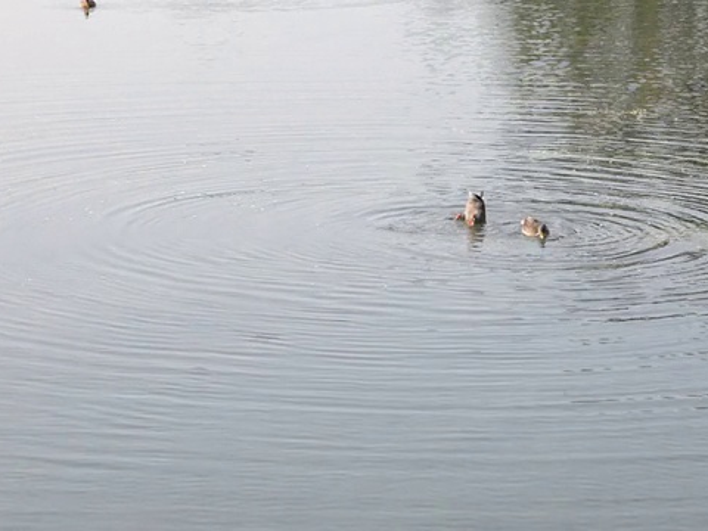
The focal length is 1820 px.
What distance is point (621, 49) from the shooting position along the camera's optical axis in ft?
108

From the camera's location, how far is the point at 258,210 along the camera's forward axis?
2099 centimetres

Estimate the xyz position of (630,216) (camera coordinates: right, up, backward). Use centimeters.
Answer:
(309, 55, -2034)

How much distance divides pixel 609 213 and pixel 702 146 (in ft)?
13.6

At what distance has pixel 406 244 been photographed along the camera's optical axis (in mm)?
19373

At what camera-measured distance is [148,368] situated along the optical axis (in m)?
15.5

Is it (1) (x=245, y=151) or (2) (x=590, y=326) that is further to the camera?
(1) (x=245, y=151)

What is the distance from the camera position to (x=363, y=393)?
14742mm

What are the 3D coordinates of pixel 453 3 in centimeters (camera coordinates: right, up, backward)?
(218, 574, -3993)

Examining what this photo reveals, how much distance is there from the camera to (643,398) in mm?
14583

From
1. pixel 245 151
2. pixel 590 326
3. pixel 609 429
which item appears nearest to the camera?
pixel 609 429

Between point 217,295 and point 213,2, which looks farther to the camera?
point 213,2

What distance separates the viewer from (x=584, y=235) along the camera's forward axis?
19.6 metres

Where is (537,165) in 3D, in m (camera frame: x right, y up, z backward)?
(2.32, 1.26, -22.97)

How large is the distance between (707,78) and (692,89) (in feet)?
3.66

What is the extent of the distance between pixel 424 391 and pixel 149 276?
4.44 meters

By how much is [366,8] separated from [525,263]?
72.2 ft

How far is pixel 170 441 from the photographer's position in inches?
541

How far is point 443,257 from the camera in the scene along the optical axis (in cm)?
1881

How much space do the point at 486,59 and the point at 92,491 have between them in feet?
66.0

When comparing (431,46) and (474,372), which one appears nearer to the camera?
(474,372)

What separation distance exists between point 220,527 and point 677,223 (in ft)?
30.1

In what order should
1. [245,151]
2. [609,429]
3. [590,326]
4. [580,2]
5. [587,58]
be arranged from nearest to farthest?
1. [609,429]
2. [590,326]
3. [245,151]
4. [587,58]
5. [580,2]
